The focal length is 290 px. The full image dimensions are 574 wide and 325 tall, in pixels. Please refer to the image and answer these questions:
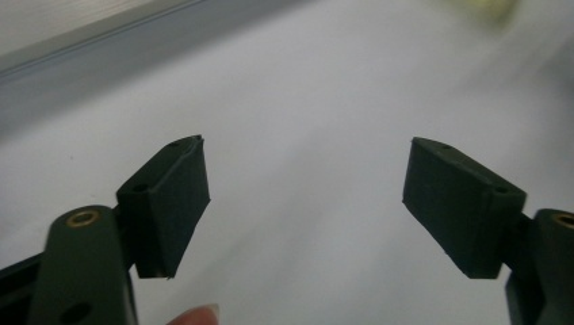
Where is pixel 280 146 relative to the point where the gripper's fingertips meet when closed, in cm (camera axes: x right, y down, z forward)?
(-0.9, -0.5, 8.0)

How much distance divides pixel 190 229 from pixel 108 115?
12.7 cm

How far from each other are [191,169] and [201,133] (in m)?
0.095

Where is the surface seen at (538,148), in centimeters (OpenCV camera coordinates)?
(19.0, -1.1, 22.1)

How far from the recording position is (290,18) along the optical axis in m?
0.246

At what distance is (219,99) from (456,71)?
0.651ft

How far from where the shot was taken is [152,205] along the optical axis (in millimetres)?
72

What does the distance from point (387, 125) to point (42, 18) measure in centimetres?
24.1

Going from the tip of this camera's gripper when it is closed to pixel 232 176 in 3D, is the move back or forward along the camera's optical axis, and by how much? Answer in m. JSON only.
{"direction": "forward", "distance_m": 0.066}

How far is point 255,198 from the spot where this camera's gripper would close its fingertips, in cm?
7.0

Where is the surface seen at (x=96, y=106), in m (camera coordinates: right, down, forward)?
(-0.118, -0.035, 0.182)

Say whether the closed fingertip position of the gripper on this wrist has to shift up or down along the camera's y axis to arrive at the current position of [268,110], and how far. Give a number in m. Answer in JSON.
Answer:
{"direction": "up", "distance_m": 0.031}

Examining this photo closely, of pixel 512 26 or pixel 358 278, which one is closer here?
pixel 358 278

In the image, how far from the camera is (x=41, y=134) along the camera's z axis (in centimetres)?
16.8

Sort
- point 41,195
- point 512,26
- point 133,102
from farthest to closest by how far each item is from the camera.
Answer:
point 512,26, point 133,102, point 41,195

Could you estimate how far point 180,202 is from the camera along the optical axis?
3.41 inches

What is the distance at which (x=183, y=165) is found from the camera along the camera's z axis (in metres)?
0.089

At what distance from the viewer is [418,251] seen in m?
0.169

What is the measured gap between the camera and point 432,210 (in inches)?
3.63

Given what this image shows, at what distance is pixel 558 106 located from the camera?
247 mm

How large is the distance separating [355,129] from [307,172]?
0.163 feet

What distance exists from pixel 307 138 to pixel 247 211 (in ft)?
0.208

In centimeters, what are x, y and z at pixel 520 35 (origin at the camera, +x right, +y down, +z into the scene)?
(22.8, -12.4, 28.5)

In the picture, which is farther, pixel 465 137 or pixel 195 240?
pixel 465 137

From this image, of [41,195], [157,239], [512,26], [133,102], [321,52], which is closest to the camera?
[157,239]

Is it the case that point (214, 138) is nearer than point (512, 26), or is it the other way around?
point (214, 138)

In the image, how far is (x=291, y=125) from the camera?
0.197m
